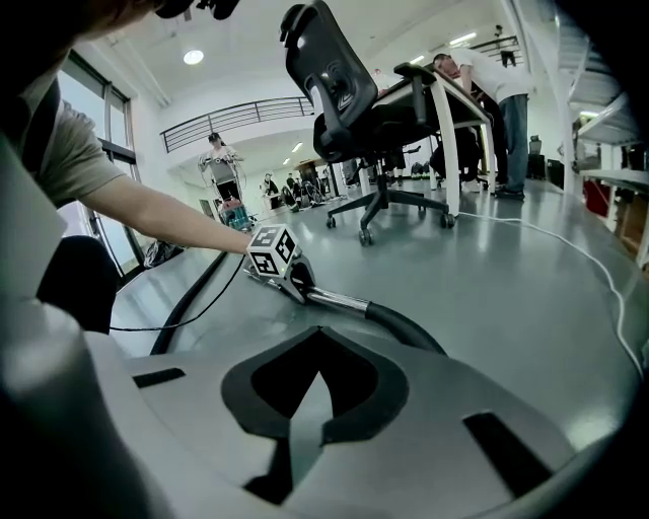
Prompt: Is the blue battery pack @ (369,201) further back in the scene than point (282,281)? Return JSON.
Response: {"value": null}

Prompt: quick q: the hose @ (406,325) under 40 cm from the cam? Return JSON.
Response: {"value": true}

Prompt: What depth would a depth sensor at the camera report for point (184,303) (centimetres)? Return JSON.
Response: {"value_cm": 48.0}

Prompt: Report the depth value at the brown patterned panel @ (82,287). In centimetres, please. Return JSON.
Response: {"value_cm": null}

